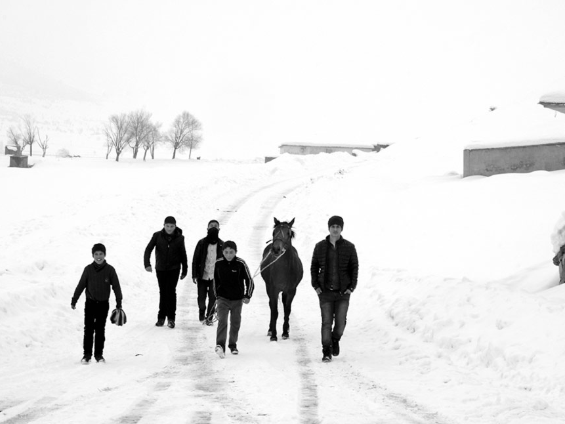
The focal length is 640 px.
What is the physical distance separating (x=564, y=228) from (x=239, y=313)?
244 inches

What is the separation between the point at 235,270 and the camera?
34.7 feet

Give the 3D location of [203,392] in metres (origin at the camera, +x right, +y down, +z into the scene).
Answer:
(-1.00, 2.27, 8.07)

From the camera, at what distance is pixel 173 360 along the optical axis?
9.96m

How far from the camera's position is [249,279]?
1069 cm

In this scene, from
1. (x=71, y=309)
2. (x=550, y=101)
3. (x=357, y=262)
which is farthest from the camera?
(x=550, y=101)

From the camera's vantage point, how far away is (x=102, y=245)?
1034 centimetres

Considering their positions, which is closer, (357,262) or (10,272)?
(357,262)

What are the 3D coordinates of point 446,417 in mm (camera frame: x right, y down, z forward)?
(1824, 2280, 7163)

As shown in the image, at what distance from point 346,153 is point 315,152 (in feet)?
43.8

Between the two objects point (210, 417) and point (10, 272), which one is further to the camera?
point (10, 272)

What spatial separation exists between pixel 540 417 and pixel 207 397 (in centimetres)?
380

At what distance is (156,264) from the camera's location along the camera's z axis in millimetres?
12967

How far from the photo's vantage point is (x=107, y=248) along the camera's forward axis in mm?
19543

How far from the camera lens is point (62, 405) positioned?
7.49m

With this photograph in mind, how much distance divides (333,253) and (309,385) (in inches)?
96.9

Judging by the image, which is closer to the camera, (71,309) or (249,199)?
(71,309)

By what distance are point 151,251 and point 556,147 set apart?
17.3 meters

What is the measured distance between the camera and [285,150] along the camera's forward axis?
78.7 metres

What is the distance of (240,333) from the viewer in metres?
12.1

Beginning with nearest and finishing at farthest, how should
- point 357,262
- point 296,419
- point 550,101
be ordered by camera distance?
point 296,419 < point 357,262 < point 550,101

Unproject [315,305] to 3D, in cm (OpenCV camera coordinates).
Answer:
(77, 214, 1475)

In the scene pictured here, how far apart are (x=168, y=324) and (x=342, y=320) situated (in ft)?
12.7
